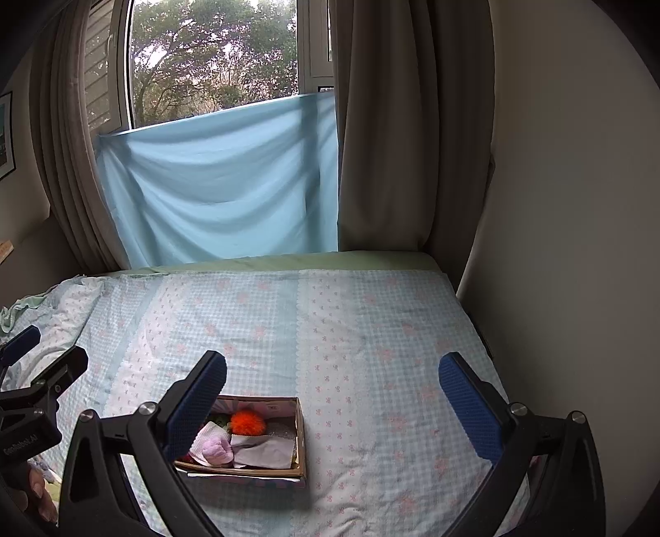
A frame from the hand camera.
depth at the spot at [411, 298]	792 mm
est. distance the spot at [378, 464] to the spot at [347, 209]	825 mm
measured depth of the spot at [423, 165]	762 mm
